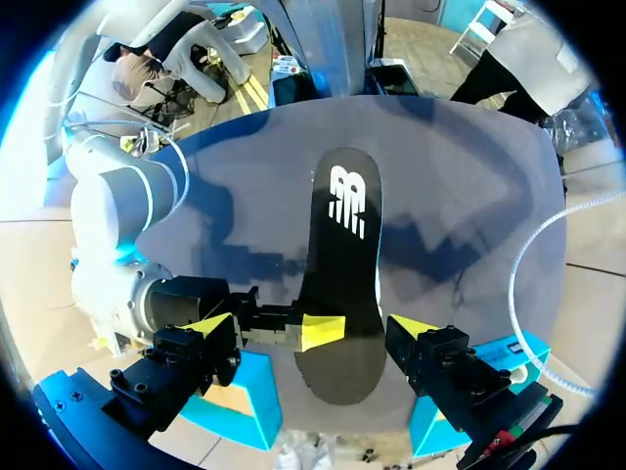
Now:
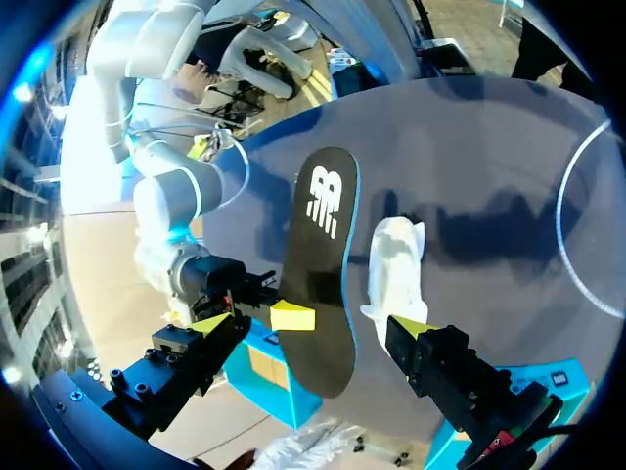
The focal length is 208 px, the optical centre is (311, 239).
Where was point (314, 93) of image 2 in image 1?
[247, 100]
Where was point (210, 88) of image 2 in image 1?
[147, 84]
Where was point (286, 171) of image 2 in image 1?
[225, 178]
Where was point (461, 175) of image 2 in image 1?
[409, 188]
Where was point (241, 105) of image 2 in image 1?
[171, 106]
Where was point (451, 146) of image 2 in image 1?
[401, 161]
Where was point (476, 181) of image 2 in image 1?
[423, 194]
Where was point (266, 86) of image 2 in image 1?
[201, 88]
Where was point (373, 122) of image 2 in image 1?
[324, 133]
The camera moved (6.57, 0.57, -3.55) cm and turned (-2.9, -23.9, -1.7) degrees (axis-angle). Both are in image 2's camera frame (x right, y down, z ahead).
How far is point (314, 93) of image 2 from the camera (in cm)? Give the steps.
In image 1: (247, 100)
Lens distortion: too large to triangulate
Depth ≈ 137.1 cm
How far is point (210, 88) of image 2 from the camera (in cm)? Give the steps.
In image 1: (147, 84)
Lens distortion: too large to triangulate
Depth ≈ 124.8 cm
